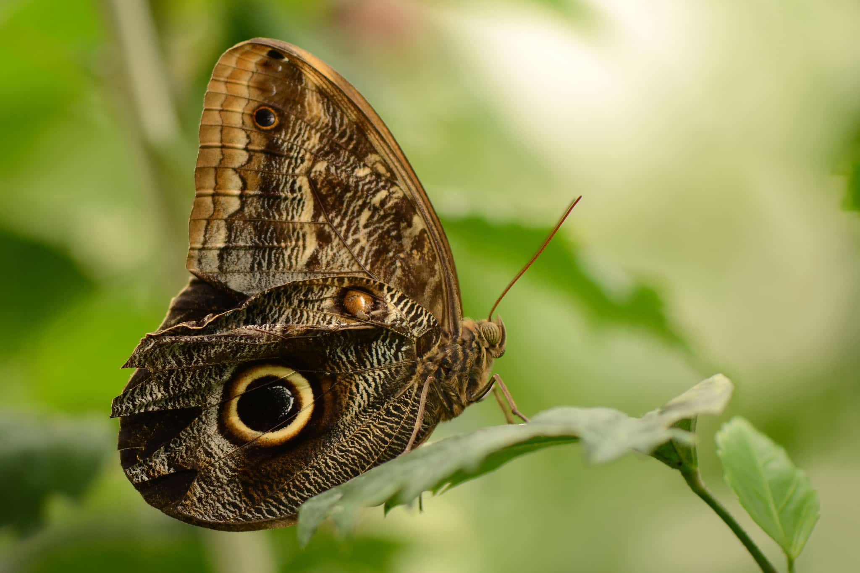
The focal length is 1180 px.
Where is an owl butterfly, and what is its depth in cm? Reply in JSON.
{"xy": [297, 307], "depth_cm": 25.5}
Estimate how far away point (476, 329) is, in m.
0.262
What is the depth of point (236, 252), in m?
0.252
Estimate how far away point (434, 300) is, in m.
0.259
